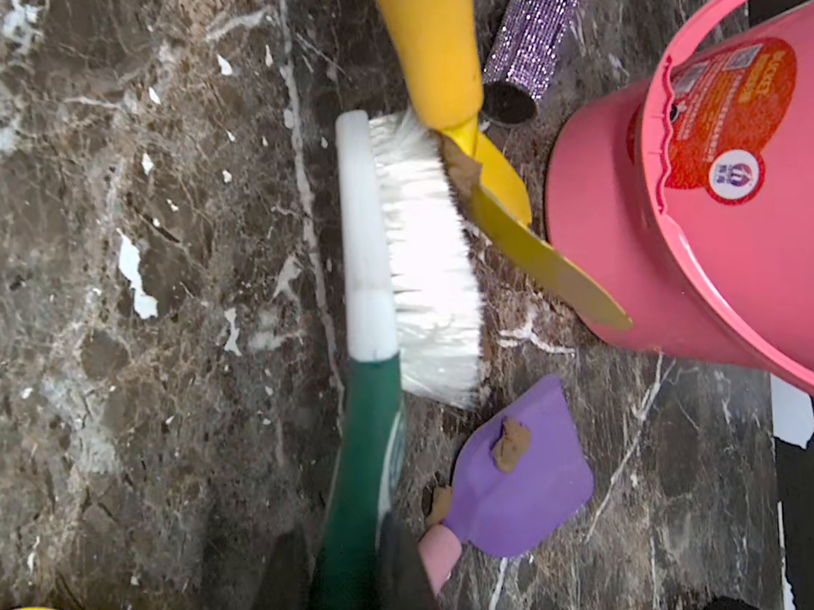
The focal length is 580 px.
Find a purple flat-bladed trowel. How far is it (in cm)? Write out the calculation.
Position in the image: (508, 510)
Opposite edges: (465, 443), (541, 542)
Apparent span = √((541 − 465)² + (542 − 443)²) = 125 px
Actual span ≈ 6.7 cm
Distance from the camera = focal length × actual span / apparent span = 580 × 6.7 / 125 = 31.1 cm
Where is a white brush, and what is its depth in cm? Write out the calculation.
Position in the image: (434, 282)
Opposite edges: (391, 266), (469, 255)
Apparent span = √((469 − 391)² + (266 − 255)²) = 79 px
Actual span ≈ 1.8 cm
Distance from the camera = focal length × actual span / apparent span = 580 × 1.8 / 79 = 13.2 cm
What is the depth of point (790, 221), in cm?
23.7
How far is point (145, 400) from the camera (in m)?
0.217
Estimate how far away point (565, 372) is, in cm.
35.8
